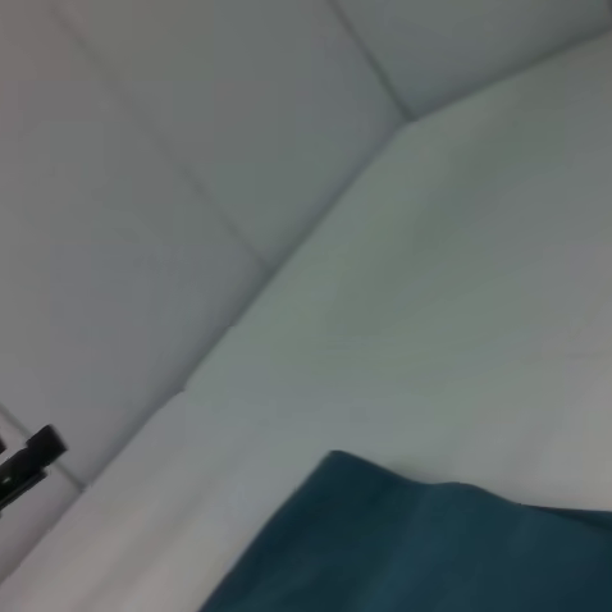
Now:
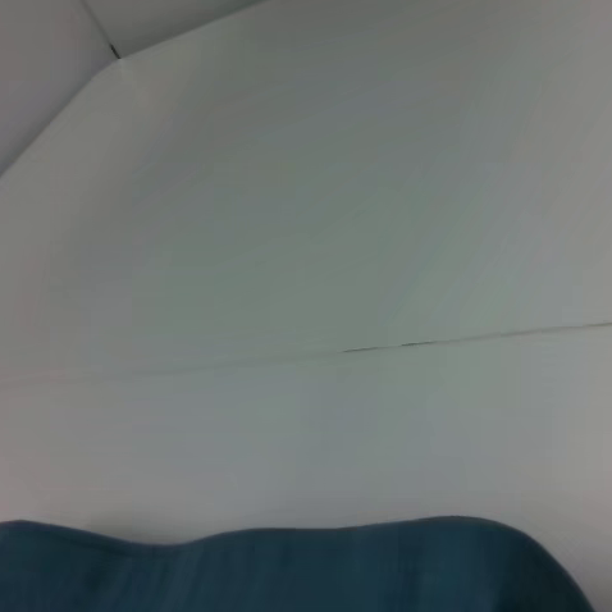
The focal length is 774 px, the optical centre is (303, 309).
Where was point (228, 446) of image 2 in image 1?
[469, 423]
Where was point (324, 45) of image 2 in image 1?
[584, 108]
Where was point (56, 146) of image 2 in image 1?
[359, 198]
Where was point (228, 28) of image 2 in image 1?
[505, 92]
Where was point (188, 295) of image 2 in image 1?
[451, 317]
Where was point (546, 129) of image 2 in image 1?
out of view
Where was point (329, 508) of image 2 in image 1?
[534, 466]
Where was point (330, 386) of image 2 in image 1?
[547, 385]
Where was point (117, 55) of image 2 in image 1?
[410, 118]
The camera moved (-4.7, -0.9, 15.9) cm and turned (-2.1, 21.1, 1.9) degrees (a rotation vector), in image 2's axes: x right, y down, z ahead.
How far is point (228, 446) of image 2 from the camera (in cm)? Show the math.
Same point in image 1: (469, 423)
Lens distortion: small
With the camera's turn undone = (469, 423) rotated by (2.1, -21.1, -1.9) degrees = (184, 392)
Shift in y = 392 − 446 = -54 px
Pixels from centre = 392 − 309 = 83 px
Depth = (focal length × move down − pixels from centre × move ahead) / shift = (774 × (-0.9) − 83 × 15.9) / (-54) = (-696.6 − 1319.7) / (-54) = -2016.3 / (-54) = 37.3 cm
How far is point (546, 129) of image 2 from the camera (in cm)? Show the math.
Same point in image 1: out of view, so can't triangulate
Depth by eye ≈ 44.3 cm
